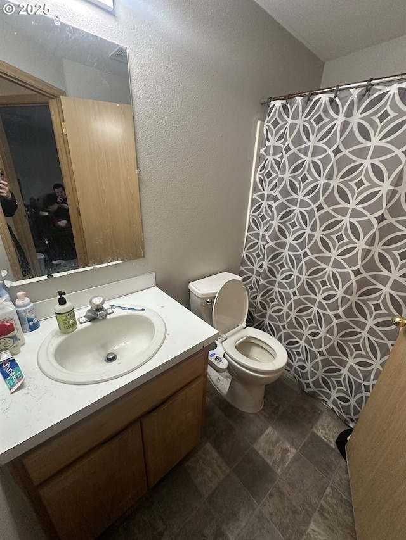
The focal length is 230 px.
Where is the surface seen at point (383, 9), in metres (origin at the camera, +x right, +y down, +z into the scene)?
(0.95, -1.38, 1.19)

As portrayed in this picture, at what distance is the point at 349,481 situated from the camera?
114 centimetres

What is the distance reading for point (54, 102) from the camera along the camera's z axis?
84 cm

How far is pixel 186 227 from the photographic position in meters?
1.36

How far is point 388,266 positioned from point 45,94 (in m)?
1.67

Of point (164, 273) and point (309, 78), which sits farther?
point (309, 78)

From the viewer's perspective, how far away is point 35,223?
34.8 inches

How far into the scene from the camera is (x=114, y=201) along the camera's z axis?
107 centimetres

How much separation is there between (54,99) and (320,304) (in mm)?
1667

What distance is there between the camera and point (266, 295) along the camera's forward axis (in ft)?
5.77

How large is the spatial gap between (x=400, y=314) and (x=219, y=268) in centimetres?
106

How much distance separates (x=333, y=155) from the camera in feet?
4.05

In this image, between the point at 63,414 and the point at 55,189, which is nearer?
the point at 63,414

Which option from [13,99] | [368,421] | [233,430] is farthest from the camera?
[233,430]

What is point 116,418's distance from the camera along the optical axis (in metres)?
0.75

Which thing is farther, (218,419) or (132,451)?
(218,419)

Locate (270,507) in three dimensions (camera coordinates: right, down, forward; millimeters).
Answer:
(315, 1110, 1054)

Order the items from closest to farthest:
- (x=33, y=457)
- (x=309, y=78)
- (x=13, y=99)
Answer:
1. (x=33, y=457)
2. (x=13, y=99)
3. (x=309, y=78)

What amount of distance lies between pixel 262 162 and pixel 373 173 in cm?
66

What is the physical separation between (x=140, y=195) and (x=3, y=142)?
52cm

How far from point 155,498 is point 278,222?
166 centimetres

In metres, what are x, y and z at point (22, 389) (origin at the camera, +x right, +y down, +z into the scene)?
(-0.54, 0.36, 0.68)

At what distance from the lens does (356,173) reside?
46.4 inches
